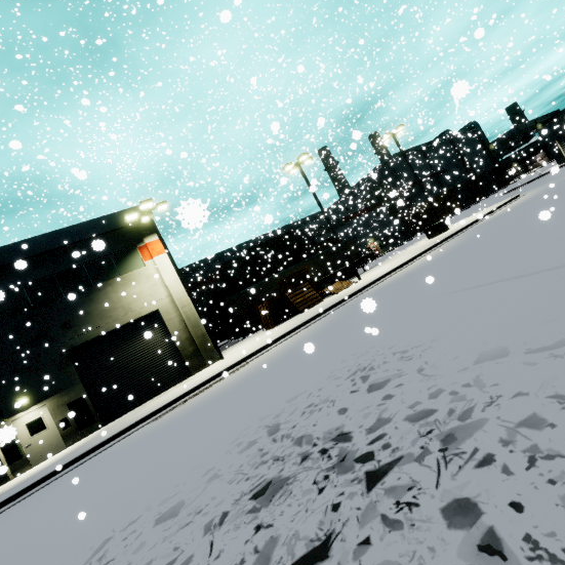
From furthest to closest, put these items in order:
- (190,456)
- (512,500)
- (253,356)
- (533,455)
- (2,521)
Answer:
(253,356) → (2,521) → (190,456) → (533,455) → (512,500)

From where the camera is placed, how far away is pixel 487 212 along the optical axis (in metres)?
23.6

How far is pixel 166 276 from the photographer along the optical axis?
67.5 ft

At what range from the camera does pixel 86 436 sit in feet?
57.8

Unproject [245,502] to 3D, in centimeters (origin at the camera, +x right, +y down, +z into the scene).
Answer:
(-41, 253, 386)

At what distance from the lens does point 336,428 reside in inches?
175

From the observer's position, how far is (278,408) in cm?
650

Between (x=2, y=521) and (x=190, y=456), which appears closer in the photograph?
(x=190, y=456)

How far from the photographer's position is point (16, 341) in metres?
17.5

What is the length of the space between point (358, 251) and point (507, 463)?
33302 millimetres

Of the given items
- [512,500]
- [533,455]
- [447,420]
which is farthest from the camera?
[447,420]

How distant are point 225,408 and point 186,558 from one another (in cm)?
537

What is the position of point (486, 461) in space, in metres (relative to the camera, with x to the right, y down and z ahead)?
(1.62, 1.41, 2.58)

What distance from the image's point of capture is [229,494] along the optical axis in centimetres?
423

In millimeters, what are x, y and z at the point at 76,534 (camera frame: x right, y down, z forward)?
(-3418, 4195, 5710)

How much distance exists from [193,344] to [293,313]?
726 centimetres

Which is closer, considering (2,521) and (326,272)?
(2,521)

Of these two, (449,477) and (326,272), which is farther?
(326,272)

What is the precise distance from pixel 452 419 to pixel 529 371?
3.25 ft

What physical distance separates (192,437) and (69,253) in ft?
52.8

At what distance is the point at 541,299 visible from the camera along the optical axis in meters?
4.95

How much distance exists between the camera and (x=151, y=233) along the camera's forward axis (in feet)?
68.3

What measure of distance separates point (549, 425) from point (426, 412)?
125 cm
